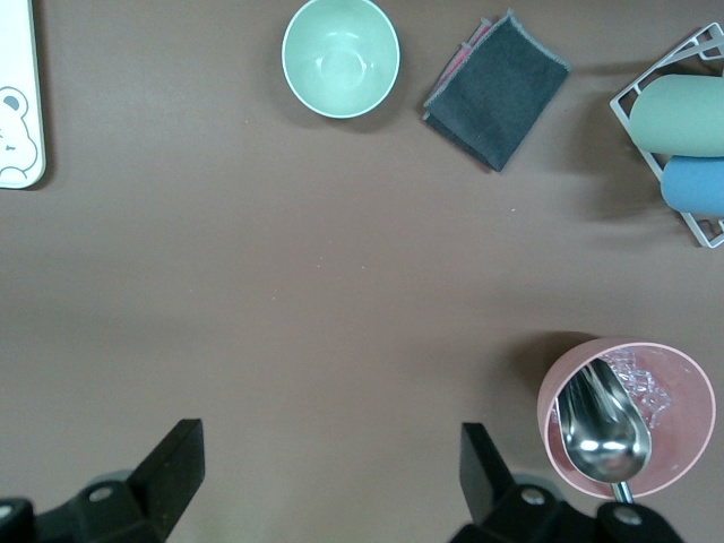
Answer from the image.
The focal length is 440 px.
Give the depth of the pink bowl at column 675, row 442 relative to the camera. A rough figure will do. It's about 21 inches away.
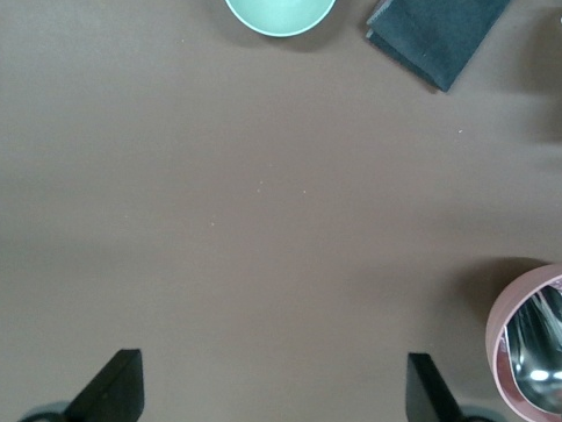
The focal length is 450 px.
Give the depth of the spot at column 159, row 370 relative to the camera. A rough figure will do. It's about 24 inches away.
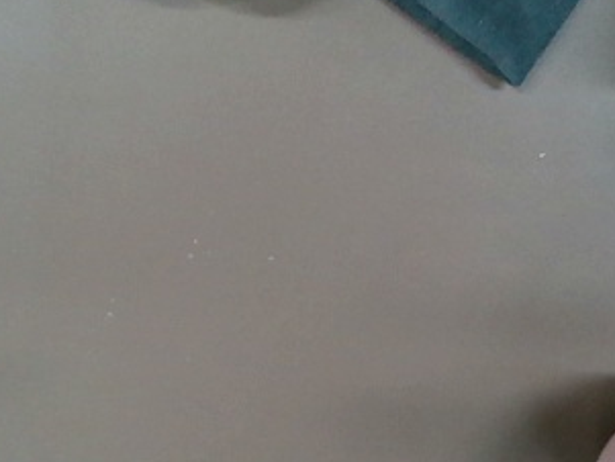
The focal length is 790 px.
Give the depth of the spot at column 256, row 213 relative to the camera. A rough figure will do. It's about 21 inches away.
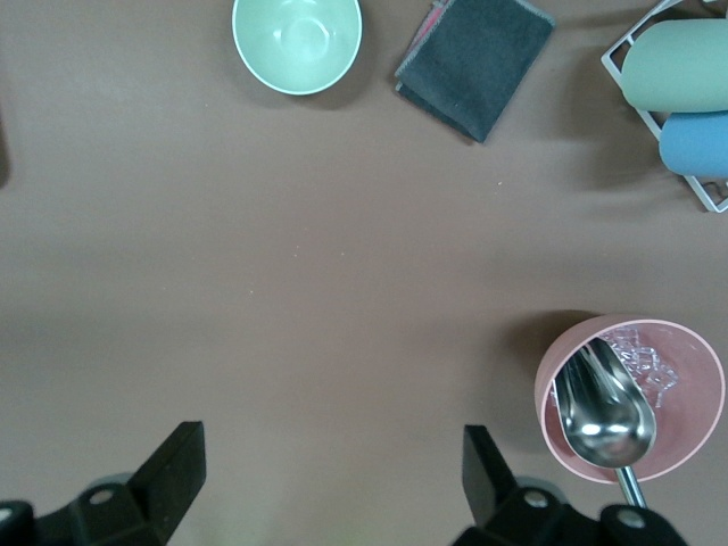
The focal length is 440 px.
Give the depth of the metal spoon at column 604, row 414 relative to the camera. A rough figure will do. It's about 19 inches away.
